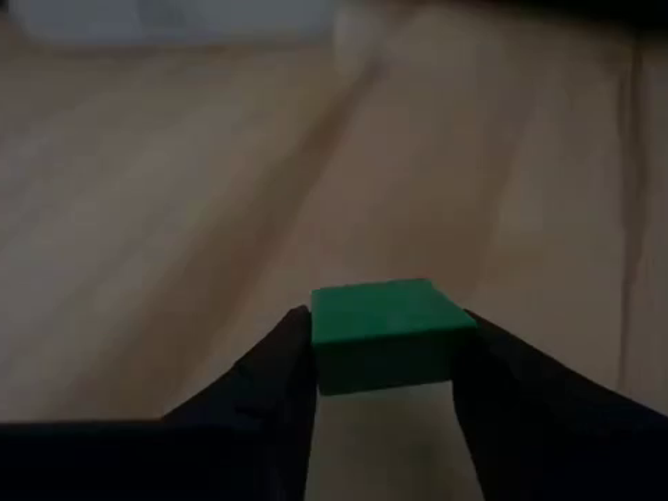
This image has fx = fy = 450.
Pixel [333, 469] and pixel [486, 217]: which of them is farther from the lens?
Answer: pixel [486, 217]
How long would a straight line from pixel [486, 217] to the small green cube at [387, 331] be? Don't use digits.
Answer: ten centimetres
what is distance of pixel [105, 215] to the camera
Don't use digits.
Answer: seventeen centimetres
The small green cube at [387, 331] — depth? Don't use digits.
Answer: nine centimetres
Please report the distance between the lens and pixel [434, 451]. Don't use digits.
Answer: twelve centimetres
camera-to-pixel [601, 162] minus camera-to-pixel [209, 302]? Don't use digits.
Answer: five centimetres
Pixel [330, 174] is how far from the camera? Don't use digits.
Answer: nineteen centimetres
